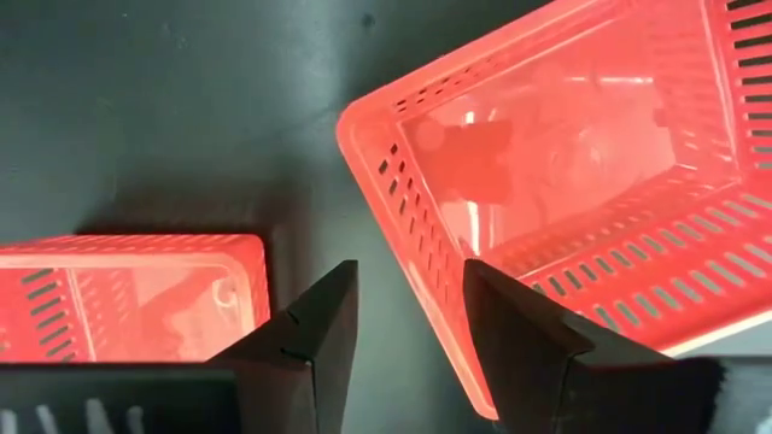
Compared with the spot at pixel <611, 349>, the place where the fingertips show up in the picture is higher.
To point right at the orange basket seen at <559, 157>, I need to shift 0.062 m to the right and 0.020 m up.
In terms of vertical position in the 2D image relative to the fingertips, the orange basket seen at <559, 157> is further up.
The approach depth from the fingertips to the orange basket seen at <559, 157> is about 0.067 m.
